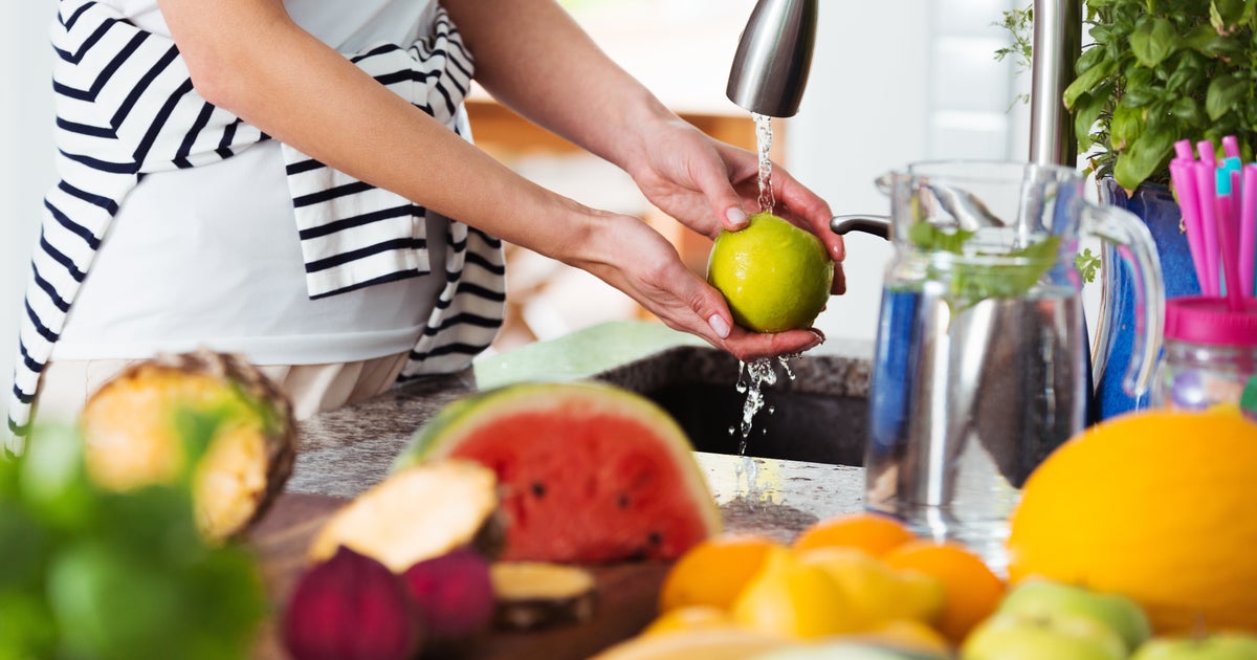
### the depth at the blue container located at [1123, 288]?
~1.52 meters

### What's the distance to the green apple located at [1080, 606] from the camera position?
~0.97 meters

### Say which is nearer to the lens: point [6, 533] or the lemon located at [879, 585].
point [6, 533]

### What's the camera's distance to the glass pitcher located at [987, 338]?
~1.22 meters

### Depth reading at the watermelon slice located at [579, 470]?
~1.15 meters

